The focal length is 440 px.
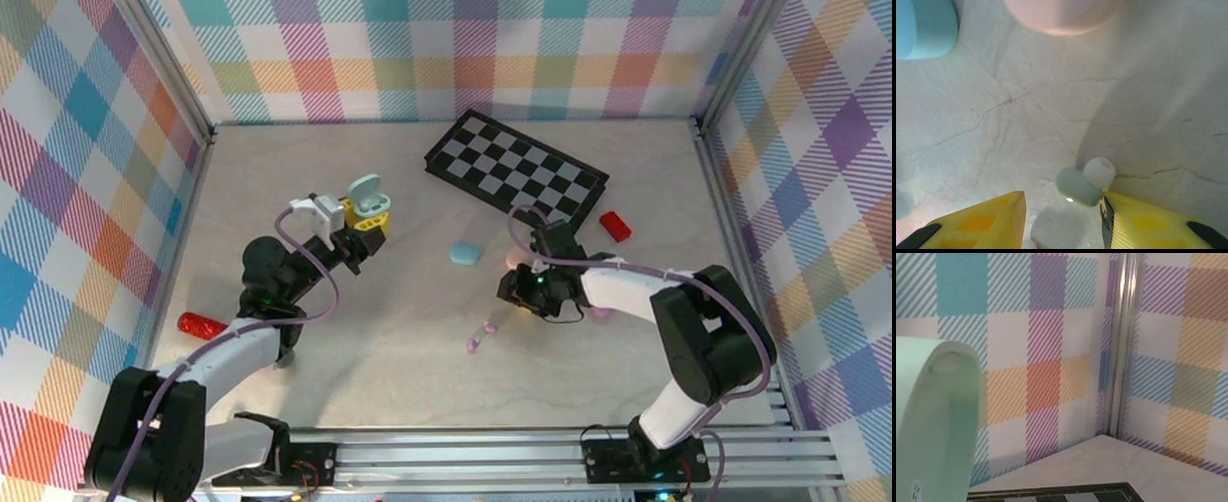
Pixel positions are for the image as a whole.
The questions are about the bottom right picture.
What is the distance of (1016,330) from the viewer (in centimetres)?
71.2

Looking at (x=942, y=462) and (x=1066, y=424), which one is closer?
(x=942, y=462)

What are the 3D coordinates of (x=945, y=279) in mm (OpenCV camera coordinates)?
(-154, -129, 594)

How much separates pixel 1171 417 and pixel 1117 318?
22.7cm

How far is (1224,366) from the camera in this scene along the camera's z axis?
2.666ft

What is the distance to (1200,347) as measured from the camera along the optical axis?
32.94 inches

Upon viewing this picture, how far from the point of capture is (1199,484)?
71.6 cm

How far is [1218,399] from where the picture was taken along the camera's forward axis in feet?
2.708

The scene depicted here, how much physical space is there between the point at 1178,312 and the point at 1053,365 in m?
0.263

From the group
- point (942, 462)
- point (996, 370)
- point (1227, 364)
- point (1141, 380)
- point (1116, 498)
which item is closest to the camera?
point (942, 462)

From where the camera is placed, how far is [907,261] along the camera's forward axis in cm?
54.7

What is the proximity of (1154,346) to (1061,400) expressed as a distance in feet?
0.729

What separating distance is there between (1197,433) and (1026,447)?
337mm

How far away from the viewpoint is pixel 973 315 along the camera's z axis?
2.103ft

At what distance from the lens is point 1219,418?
0.828 metres

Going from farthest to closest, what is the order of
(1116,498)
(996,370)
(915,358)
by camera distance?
(996,370), (1116,498), (915,358)

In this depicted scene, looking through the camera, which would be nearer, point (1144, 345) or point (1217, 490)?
point (1217, 490)

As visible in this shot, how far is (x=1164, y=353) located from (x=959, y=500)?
0.825 meters

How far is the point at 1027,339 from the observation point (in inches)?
29.00

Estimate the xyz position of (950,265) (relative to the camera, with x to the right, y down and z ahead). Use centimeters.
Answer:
(-14.8, -14.7, 59.6)

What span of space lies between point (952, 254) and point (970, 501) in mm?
323

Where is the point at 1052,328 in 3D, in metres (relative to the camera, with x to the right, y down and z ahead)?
(-0.017, -0.084, 0.781)

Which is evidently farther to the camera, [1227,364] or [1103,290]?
[1103,290]
